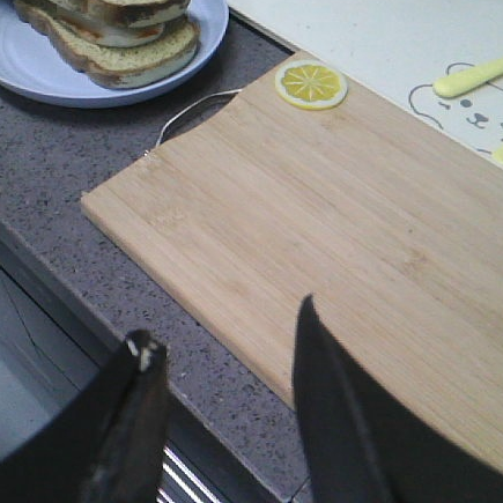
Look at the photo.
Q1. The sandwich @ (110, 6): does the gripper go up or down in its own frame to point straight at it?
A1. up

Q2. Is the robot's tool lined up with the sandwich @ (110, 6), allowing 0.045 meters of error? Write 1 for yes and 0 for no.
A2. 0

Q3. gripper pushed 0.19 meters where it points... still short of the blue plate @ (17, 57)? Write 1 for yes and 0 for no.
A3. 1

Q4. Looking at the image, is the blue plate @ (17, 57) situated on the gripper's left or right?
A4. left

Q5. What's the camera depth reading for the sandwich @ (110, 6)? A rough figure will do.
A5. approx. 0.42 meters

